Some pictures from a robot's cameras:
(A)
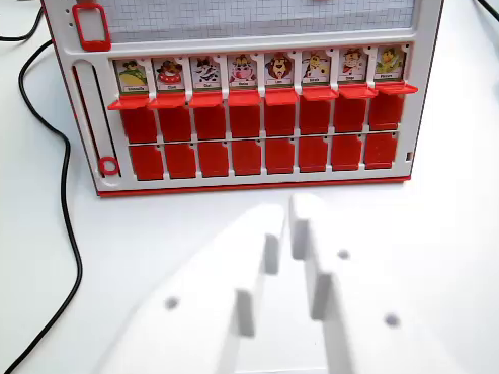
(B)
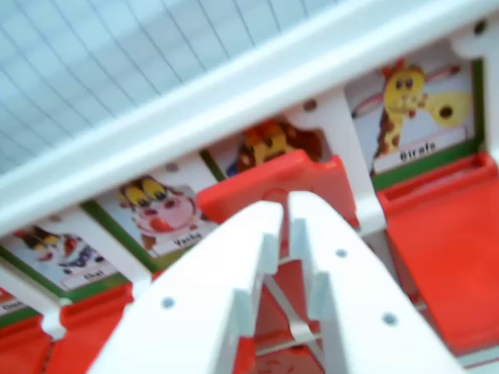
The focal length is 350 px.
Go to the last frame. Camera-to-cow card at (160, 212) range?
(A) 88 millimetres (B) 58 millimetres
A
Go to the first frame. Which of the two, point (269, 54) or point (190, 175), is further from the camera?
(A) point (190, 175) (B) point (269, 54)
A
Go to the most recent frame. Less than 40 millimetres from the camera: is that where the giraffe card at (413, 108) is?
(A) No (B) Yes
A
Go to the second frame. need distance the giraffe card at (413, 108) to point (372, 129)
9 millimetres.
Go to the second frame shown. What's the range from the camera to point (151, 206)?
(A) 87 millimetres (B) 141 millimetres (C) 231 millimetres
A
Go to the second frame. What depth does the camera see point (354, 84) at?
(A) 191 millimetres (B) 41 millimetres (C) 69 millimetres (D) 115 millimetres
C
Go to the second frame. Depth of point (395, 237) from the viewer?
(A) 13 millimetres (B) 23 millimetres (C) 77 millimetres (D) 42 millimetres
C
